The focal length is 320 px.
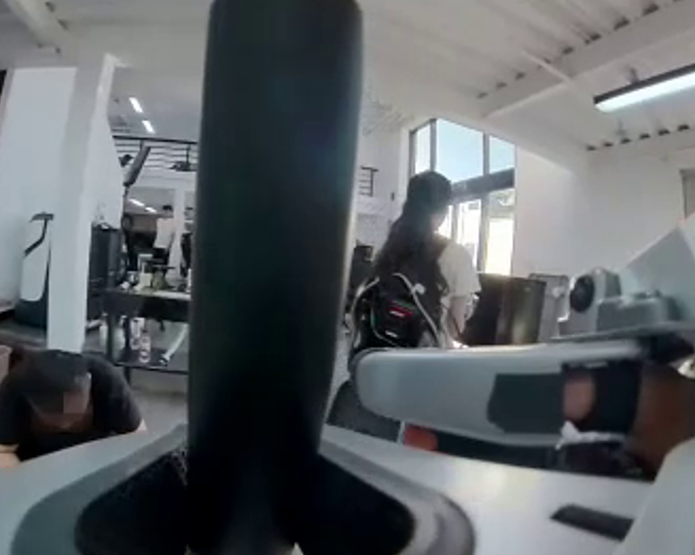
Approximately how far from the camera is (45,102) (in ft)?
5.82

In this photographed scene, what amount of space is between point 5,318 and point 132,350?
1.46 m

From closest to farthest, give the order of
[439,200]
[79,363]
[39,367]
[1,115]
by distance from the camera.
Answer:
1. [39,367]
2. [79,363]
3. [439,200]
4. [1,115]

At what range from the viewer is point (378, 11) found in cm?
181.0

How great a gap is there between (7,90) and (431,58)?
11.454ft

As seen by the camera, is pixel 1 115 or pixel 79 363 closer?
pixel 79 363

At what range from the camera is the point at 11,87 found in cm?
141.0

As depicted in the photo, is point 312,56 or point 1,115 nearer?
point 312,56

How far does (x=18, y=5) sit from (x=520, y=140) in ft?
14.40

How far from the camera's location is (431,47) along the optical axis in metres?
2.18

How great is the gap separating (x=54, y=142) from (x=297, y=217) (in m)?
3.47

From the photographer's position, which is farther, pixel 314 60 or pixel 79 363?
pixel 79 363

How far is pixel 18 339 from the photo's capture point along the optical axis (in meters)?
1.54

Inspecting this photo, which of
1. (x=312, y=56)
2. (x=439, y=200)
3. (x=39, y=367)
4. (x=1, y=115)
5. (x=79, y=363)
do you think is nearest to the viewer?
(x=312, y=56)

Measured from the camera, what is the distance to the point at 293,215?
2.00 inches

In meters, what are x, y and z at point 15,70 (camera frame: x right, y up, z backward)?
(-2.564, 1.802, -1.404)

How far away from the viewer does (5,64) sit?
1.29 metres

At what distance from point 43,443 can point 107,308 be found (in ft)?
3.94

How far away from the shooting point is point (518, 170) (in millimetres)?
4603

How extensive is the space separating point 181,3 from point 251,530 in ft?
8.55

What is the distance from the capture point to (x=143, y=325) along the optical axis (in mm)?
1993

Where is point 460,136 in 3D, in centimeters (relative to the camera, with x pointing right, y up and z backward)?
(222.6, 257.8, -596.2)

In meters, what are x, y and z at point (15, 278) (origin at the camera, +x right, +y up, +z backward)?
(-2.777, -0.024, -1.772)
